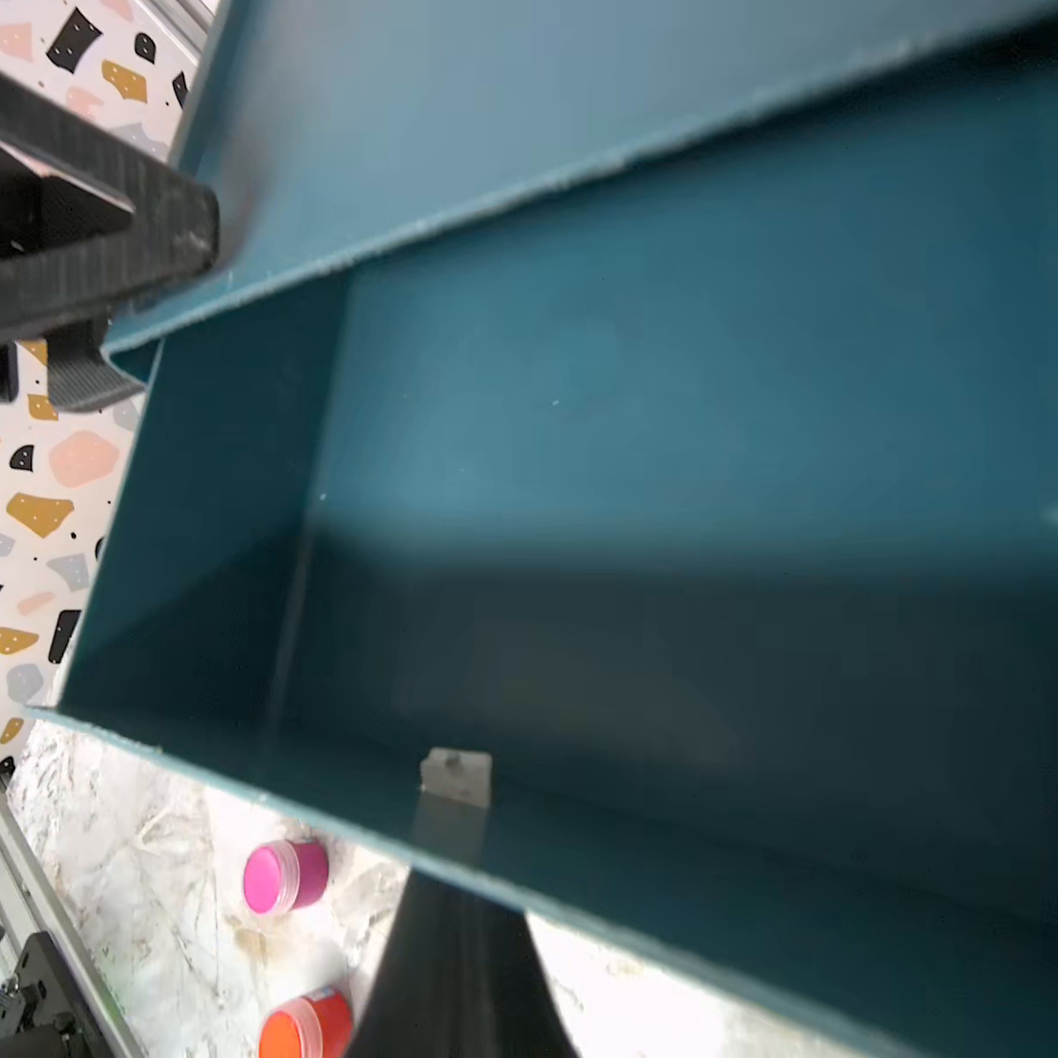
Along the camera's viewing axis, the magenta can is 31.5cm out.
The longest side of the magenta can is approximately 4.4cm.
